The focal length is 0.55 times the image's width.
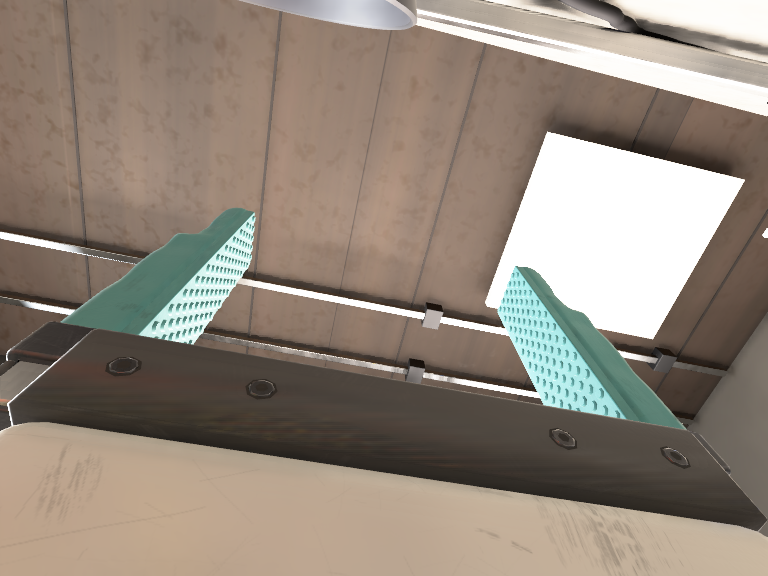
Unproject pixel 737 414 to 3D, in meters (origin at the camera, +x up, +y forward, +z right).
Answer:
(-0.630, 2.143, 1.760)

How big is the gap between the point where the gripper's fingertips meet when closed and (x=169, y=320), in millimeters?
97

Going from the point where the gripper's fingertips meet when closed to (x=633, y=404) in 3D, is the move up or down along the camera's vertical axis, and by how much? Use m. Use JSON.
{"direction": "down", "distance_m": 0.039}

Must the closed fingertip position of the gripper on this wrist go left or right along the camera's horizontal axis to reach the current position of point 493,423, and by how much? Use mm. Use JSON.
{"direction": "right", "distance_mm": 19}

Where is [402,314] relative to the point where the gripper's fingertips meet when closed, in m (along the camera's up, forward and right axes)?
(-0.135, 1.839, 0.088)

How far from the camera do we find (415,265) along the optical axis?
1.977 meters

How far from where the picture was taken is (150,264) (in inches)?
4.57

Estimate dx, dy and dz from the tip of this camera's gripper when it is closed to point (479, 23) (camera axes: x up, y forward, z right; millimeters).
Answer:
(329, 367, 123)

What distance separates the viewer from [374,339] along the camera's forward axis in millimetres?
2150

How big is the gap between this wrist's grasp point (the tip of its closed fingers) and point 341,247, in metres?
1.771

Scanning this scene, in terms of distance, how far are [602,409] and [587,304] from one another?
205.5 cm

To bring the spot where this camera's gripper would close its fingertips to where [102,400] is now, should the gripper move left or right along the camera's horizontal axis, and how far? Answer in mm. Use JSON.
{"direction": "left", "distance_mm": 38}

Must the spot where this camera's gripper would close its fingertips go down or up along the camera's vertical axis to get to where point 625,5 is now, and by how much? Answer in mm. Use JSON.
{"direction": "up", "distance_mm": 308}

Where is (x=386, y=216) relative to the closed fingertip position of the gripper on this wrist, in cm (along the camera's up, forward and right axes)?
(30.2, 169.1, 1.1)

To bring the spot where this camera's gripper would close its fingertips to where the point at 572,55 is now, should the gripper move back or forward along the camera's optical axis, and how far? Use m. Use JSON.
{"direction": "forward", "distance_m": 0.725}

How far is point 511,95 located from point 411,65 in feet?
1.326

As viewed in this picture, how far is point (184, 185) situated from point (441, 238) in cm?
112.2

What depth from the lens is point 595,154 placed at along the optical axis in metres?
1.680

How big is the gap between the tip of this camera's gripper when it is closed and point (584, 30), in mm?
527

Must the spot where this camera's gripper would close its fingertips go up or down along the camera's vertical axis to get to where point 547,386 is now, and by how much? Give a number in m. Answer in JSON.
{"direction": "down", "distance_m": 0.042}
